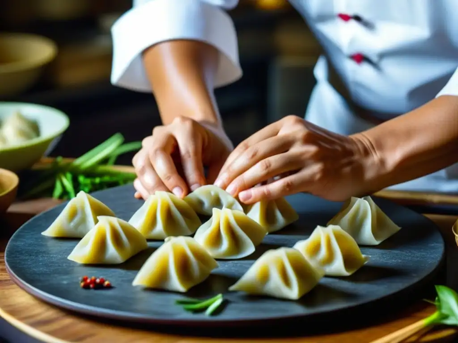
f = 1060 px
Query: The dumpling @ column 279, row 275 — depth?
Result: approx. 32.9 inches
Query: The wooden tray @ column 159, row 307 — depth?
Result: approx. 32.0 inches
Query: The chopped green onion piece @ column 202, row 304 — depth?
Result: approx. 31.7 inches
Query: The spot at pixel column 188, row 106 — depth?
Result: approx. 45.0 inches
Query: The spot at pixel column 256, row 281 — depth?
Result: approx. 33.0 inches
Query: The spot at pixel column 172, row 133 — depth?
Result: approx. 41.6 inches
